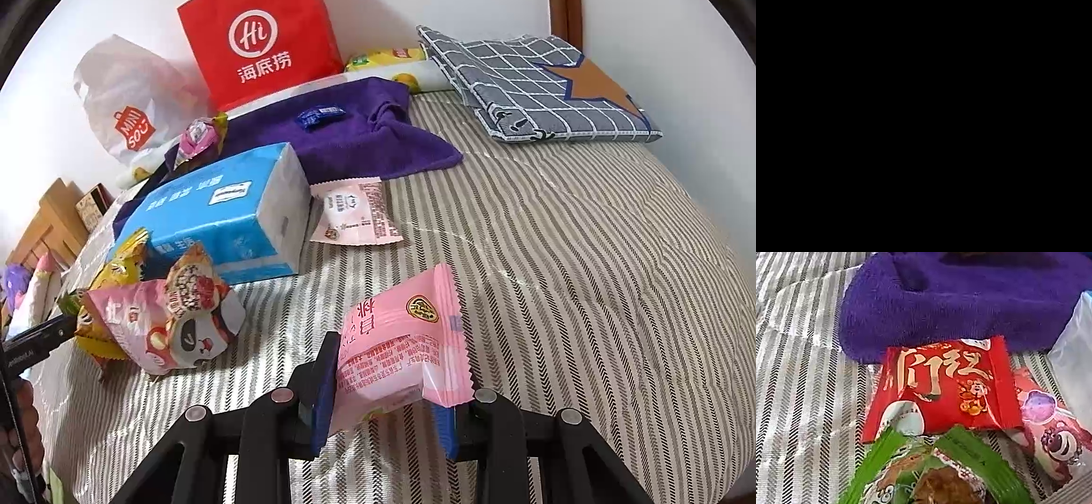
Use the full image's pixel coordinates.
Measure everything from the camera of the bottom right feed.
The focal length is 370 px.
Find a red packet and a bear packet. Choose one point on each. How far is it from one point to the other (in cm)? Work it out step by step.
Red packet: at (941, 391), depth ≈ 15.7 cm
Bear packet: at (1058, 439), depth ≈ 15.9 cm
Difference across the image ≈ 5.6 cm
Depth difference = 15.9 - 15.7 = 0.2 cm
Straight-line distance = √(difference across the image² + depth difference²) = √(5.6² + 0.2²) = 5.6 cm
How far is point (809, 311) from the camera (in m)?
0.218
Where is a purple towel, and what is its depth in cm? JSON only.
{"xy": [1013, 279], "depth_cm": 27.3}
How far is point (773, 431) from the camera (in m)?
0.159
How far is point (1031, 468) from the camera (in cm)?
17.1
